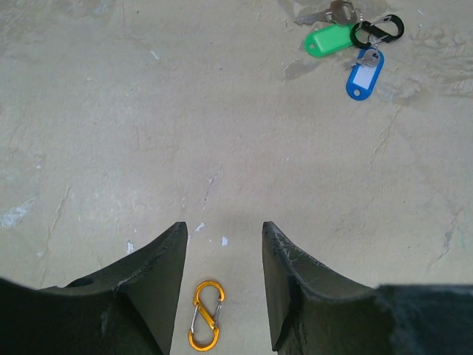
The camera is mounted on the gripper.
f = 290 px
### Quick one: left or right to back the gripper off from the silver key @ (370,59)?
Left

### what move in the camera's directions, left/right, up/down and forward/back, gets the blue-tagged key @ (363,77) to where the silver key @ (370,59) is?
Right 0.6 cm / up 1.6 cm / forward 0.1 cm

